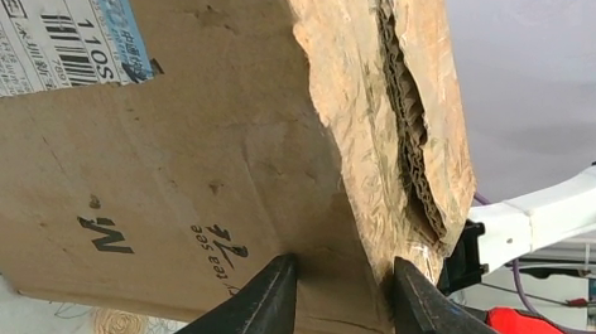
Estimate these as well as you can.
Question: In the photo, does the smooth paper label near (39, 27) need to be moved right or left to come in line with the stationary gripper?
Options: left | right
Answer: right

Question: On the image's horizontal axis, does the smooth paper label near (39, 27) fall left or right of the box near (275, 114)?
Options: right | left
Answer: left

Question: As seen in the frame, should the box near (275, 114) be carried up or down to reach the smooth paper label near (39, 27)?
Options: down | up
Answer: up

